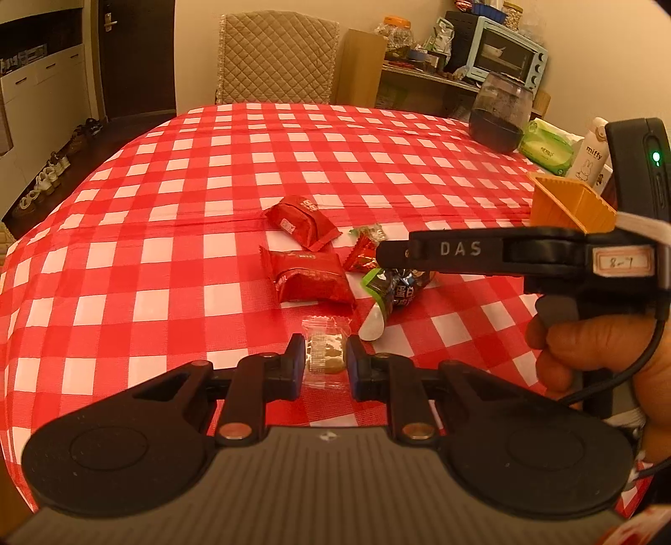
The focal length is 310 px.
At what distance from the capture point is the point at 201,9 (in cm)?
86.5

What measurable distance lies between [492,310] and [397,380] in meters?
0.205

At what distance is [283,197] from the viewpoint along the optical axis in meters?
0.314

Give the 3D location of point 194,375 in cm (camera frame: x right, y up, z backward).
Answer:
(-4.0, -3.3, -8.4)

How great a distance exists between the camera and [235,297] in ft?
0.720

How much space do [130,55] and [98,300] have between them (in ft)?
9.870

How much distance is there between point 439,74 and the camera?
1.010m

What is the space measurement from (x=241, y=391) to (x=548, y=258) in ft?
0.390

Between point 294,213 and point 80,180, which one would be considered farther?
point 80,180

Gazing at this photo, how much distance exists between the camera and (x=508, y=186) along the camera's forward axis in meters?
0.438

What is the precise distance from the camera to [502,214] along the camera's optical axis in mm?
362

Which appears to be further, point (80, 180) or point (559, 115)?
point (80, 180)

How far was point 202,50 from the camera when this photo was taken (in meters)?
0.995

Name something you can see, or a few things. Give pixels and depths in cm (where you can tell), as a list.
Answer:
- green candy (371,232): 27.3 cm
- small red candy (363,258): 25.2 cm
- dark glass jar (499,121)
- white bottle (594,153)
- orange basket (566,205)
- small clear-wrapped biscuit (326,360)

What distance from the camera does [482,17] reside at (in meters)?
0.821

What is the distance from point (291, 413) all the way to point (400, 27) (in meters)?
1.341

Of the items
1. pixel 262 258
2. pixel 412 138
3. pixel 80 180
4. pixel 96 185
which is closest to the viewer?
pixel 262 258

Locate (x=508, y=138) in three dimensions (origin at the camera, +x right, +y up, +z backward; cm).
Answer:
(37.2, 26.0, -52.7)
